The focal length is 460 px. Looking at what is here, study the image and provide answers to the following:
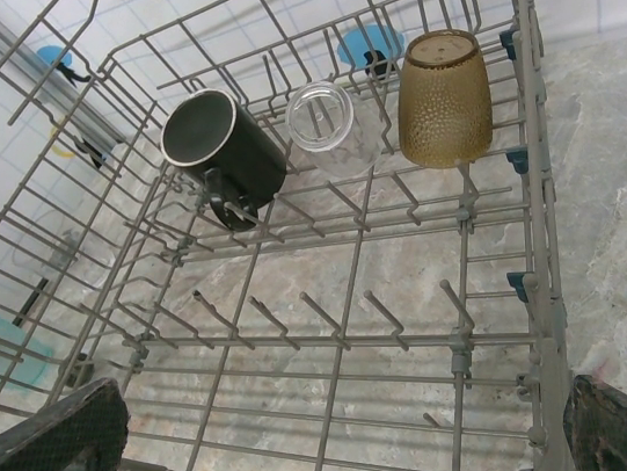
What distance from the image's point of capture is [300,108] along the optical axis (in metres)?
0.368

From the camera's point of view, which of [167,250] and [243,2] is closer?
[167,250]

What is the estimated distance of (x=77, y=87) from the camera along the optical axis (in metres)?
0.814

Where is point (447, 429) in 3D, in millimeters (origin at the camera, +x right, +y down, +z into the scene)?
(88, 126, 290)

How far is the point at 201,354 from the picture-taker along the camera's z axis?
0.442 meters

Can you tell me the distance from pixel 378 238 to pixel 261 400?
0.566 feet

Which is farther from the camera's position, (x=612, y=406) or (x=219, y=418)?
(x=219, y=418)

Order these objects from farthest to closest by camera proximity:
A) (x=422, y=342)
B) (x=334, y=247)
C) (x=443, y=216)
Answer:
(x=334, y=247) → (x=443, y=216) → (x=422, y=342)

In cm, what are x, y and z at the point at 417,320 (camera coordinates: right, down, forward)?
(8.1, 6.6, 35.0)

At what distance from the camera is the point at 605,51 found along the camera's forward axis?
407mm

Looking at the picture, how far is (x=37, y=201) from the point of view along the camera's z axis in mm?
794

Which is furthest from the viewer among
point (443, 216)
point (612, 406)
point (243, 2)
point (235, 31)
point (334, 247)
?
point (235, 31)

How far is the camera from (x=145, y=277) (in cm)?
51.6

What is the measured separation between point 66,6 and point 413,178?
0.571 m

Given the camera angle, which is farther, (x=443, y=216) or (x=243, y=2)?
(x=243, y=2)

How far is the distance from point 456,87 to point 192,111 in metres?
0.235

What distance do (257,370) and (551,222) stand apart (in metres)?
0.266

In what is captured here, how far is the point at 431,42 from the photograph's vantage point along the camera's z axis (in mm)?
314

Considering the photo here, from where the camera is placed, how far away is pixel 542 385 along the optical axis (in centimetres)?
14.2

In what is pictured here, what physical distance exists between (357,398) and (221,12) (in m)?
0.499

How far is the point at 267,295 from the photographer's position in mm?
444

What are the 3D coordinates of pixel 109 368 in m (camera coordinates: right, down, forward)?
(-0.217, 0.141, 0.489)

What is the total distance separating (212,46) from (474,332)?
1.725 ft
